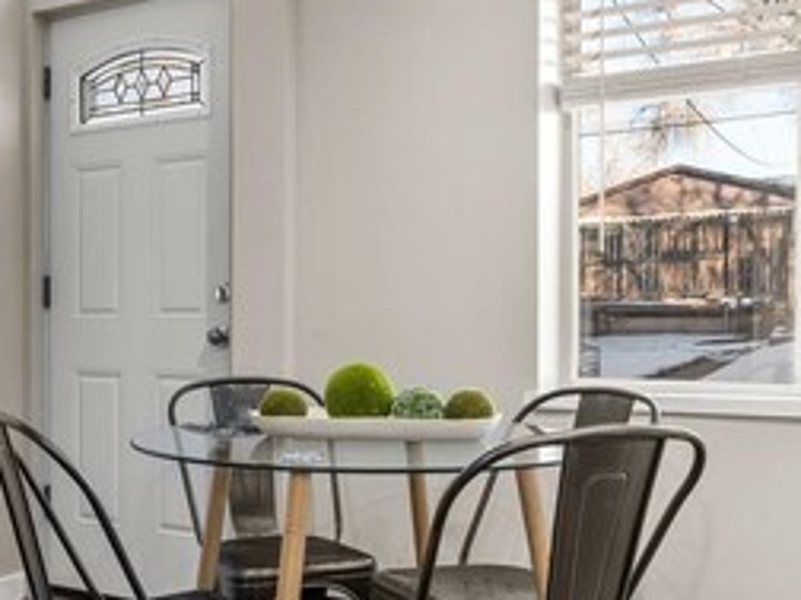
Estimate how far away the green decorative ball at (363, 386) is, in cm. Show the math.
Opposite edges: (323, 392), (395, 392)
Real span ≈ 15.0 cm
Span in pixels = 395 - 323 = 72 px
Focal length ≈ 1050 px
Distance from the camera = focal length * real span / span in pixels = 1050 * 15.0 / 72 = 218.8 cm
